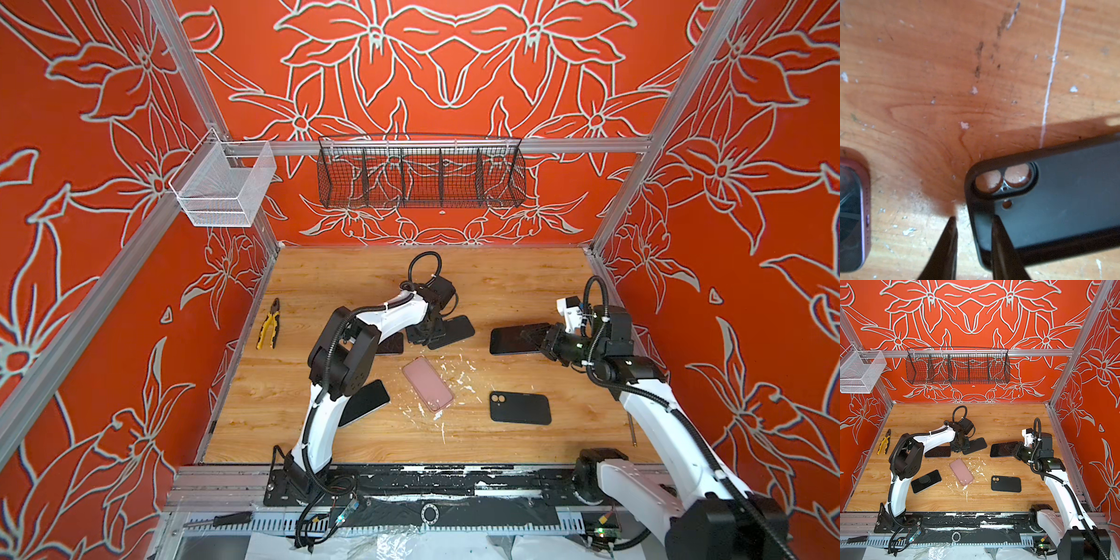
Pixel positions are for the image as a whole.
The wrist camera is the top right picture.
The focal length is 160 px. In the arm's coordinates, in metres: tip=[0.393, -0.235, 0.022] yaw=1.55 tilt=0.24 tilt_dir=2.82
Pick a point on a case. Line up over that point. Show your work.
Case: pixel (1095, 193)
Going straight down, the gripper lands at: (969, 219)
Gap right in the image ~ 0.081 m
Gap up in the image ~ 0.013 m
Image right, in the arm's axes = (cos(yaw), sin(yaw)) = (cos(1.55), sin(1.55)) = (0.021, 1.000)
Image up, in the arm's axes = (-sin(yaw), cos(yaw)) = (-1.000, 0.021)
Move = gap right * image right + gap up * image up = 0.081 * (0.021, 1.000) + 0.013 * (-1.000, 0.021) = (-0.011, 0.081) m
Target = tip + move = (0.393, -0.235) + (-0.011, 0.081) = (0.382, -0.154) m
Length of the move = sqrt((-0.011)**2 + 0.081**2) = 0.082 m
Already lined up (within 0.02 m)? 0.082 >= 0.02, so no
